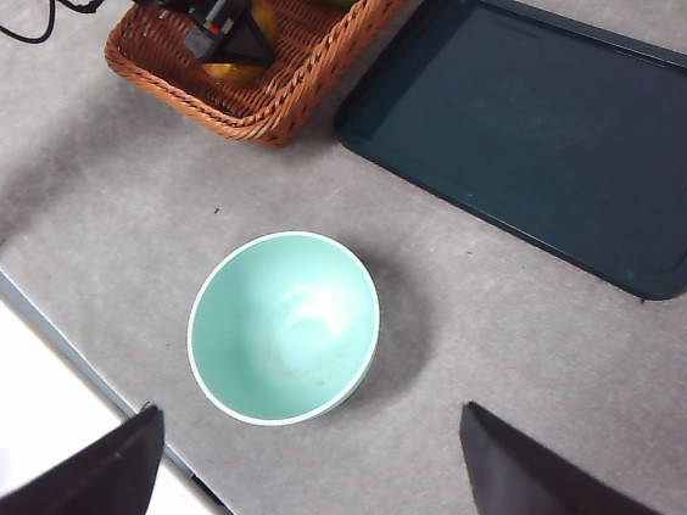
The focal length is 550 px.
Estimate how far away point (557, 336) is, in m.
0.330
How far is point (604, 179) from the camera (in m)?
0.352
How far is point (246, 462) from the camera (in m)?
0.359
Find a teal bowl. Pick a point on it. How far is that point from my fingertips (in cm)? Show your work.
Where the fingertips would meet: pixel (316, 422), depth ≈ 12.3 cm
Teal bowl: pixel (284, 322), depth ≈ 38.3 cm
Ahead = object depth - fingertip depth = 38.3 - 12.3 = 26.0 cm
Right of the fingertips ≈ -2.0 cm
Down from the fingertips ≈ -0.8 cm
Total distance = √(ahead² + right² + down²) = √(26.0² + (-2.0)² + (-0.8)²) = 26.1 cm
